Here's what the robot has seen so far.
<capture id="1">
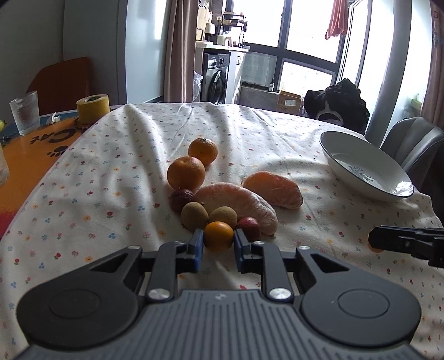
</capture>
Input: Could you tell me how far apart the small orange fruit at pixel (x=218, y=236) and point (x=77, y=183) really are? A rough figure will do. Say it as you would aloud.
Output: Twenty centimetres.
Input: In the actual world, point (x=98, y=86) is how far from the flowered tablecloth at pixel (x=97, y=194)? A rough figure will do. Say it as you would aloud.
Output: Ninety-one centimetres.
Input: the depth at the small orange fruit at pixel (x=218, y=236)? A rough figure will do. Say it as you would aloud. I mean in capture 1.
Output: Fourteen centimetres.
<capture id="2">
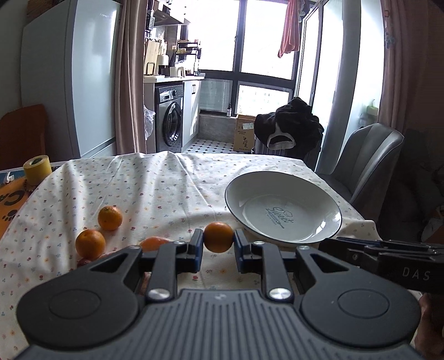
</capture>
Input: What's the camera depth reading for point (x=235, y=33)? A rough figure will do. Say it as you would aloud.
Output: Two hundred twenty-three centimetres.
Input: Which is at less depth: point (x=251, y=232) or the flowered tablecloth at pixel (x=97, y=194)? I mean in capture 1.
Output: Point (x=251, y=232).
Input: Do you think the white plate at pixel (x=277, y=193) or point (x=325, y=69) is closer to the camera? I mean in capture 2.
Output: The white plate at pixel (x=277, y=193).
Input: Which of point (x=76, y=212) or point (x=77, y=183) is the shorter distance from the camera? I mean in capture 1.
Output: Point (x=76, y=212).
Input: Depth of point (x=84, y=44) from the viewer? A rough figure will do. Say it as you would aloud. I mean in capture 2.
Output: Sixty-four centimetres.
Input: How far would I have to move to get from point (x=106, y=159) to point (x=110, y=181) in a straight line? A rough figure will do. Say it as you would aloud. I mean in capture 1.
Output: Six centimetres.
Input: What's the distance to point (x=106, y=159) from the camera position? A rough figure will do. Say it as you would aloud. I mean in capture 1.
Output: Twenty-seven centimetres.
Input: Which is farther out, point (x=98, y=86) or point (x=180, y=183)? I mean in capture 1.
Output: Point (x=98, y=86).
